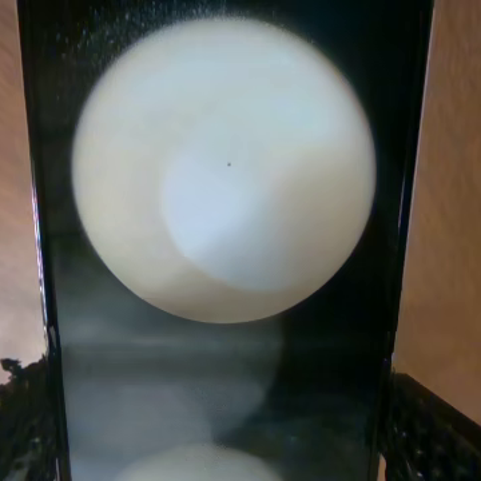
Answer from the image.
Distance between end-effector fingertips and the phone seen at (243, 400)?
approx 0.7 cm

